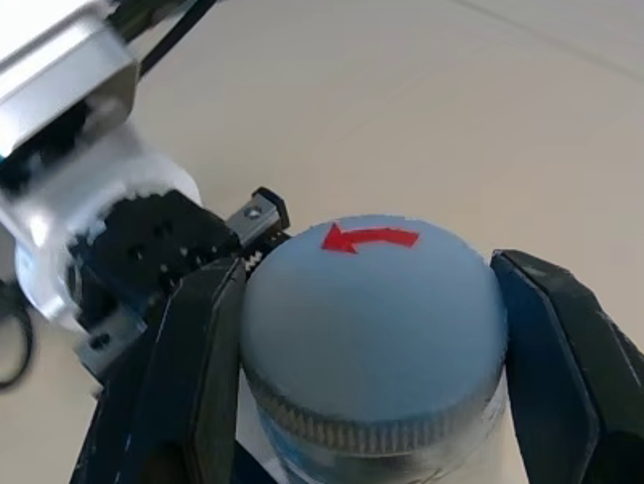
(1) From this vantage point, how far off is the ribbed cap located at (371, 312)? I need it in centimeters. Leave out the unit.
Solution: 11.4
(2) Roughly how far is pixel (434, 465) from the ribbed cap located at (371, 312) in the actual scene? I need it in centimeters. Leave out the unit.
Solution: 2.9
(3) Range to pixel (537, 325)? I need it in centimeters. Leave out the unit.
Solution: 10.3
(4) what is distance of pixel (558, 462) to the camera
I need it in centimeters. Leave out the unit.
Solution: 9.1
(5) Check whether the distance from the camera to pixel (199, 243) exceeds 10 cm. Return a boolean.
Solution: true
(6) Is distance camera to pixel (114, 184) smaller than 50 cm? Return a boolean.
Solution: true
